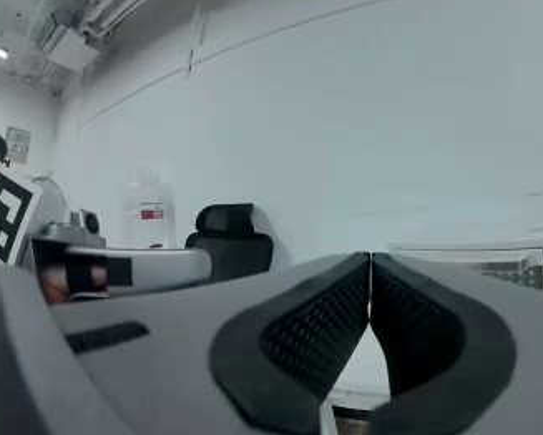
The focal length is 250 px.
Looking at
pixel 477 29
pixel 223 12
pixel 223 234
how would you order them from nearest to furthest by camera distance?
pixel 477 29, pixel 223 234, pixel 223 12

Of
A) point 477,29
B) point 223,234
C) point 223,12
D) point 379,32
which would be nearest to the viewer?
point 477,29

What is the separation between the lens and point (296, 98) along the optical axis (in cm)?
120.1

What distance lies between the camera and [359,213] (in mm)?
1055

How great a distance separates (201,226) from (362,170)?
0.89 metres

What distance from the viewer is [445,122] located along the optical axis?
78.4cm

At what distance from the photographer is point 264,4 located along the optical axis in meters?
1.34

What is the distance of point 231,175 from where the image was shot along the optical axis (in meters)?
1.48

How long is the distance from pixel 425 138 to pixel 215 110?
1281 millimetres

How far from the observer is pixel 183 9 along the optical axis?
1.92 m

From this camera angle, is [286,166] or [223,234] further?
[223,234]

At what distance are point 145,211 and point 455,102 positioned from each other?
186.4cm

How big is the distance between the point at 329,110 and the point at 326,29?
1.610 ft

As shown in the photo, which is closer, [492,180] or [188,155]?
[492,180]

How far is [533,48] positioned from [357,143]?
0.94m

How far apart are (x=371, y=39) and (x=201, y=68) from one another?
4.093ft

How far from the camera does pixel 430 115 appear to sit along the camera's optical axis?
81.8cm

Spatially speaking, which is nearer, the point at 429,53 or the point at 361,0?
the point at 429,53

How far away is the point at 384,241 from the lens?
1.00m

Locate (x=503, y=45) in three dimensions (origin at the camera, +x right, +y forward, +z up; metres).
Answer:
(0.942, 0.563, 0.686)

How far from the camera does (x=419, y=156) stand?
873mm

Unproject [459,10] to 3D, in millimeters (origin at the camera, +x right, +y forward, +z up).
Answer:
(800, 648, 925)

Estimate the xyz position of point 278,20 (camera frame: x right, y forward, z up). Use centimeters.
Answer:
(-5.0, 126.6, 116.9)
